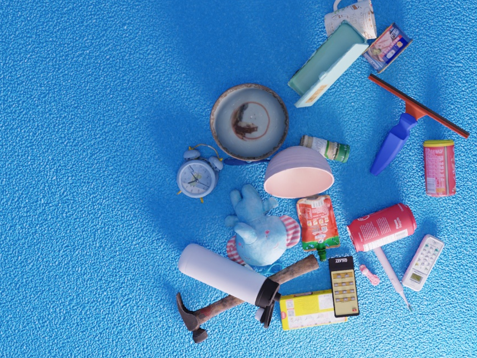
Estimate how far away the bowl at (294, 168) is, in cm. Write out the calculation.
Edge pixels: (264, 177), (334, 177)
True size ≈ 14.8 cm
Apparent size = 334 - 264 = 70 px
Focal length ≈ 510 px
Depth = focal length · true size / apparent size = 510 · 14.8 / 70 = 107.8 cm
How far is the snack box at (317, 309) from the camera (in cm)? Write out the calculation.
Edge pixels: (282, 326), (347, 317)
True size ≈ 15.1 cm
Apparent size = √((347 - 282)² + (326 - 317)²) = 66 px
Depth = focal length · true size / apparent size = 510 · 15.1 / 66 = 116.7 cm
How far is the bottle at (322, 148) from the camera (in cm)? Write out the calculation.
Edge pixels: (300, 142), (349, 154)
True size ≈ 11.1 cm
Apparent size = √((349 - 300)² + (154 - 142)²) = 50 px
Depth = focal length · true size / apparent size = 510 · 11.1 / 50 = 113.2 cm
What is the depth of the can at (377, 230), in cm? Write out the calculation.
Edge pixels: (350, 239), (413, 216)
True size ≈ 14.9 cm
Apparent size = √((413 - 350)² + (239 - 216)²) = 67 px
Depth = focal length · true size / apparent size = 510 · 14.9 / 67 = 113.4 cm
